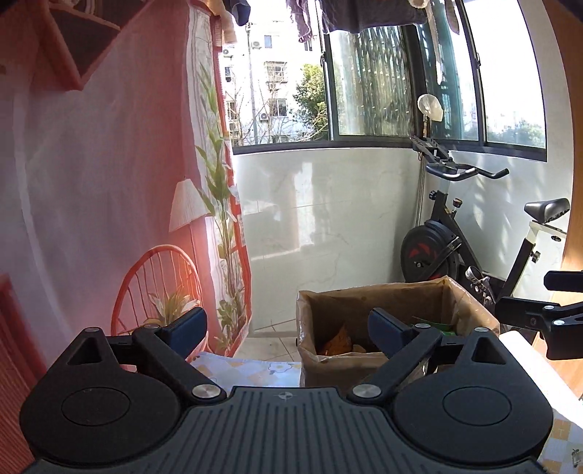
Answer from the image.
the depth at the point at (407,52)? (Unit: feet)
The camera sees the point at (407,52) at a depth of 5 feet.
the depth at the point at (492,278)? (Unit: feet)
The camera sees the point at (492,278) at a depth of 3 feet.
the depth at the point at (246,327)? (Unit: feet)
The camera sees the point at (246,327) at a depth of 4 feet.
the depth at the point at (267,74)? (Unit: feet)
The camera sees the point at (267,74) at a depth of 4 feet.
the depth at the point at (167,257)? (Unit: feet)
The camera sees the point at (167,257) at a depth of 2 feet.
the depth at the point at (349,171)? (Unit: feet)
The camera sees the point at (349,171) at a depth of 5 feet.
Length of the straight line joining the point at (492,278) and the point at (224,450)? (Unit: feet)
Between the point at (492,278) and the point at (224,450), the distance is 5 feet.
